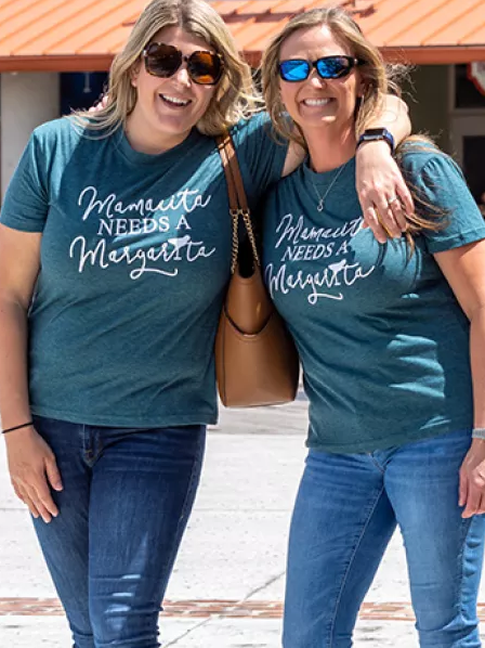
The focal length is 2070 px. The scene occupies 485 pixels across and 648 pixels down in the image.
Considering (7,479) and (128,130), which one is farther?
(7,479)

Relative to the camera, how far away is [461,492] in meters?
4.22

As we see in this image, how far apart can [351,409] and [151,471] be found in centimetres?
44

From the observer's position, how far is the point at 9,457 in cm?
442

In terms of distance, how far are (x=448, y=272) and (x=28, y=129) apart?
61.6 ft

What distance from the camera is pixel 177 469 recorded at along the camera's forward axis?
437cm

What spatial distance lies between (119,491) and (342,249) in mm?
682

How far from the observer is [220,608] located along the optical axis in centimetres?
746

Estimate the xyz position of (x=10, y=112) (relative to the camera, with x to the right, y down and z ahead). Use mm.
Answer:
(-2531, -2308, 22684)

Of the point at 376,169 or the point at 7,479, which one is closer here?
the point at 376,169

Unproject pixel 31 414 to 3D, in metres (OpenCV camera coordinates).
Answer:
(-0.45, 0.19, 4.43)

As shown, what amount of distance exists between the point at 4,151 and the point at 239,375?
59.8ft

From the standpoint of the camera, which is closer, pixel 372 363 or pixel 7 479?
pixel 372 363

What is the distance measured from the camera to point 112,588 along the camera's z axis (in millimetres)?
4268

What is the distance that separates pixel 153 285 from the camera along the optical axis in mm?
4313

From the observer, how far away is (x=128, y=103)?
4451 millimetres

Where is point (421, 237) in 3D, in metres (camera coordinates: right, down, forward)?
(0.37, -0.18, 4.25)

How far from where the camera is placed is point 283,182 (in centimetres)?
446

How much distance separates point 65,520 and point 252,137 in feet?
3.02

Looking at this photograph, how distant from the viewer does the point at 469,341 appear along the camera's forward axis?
14.1 ft

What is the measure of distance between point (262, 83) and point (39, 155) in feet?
1.68
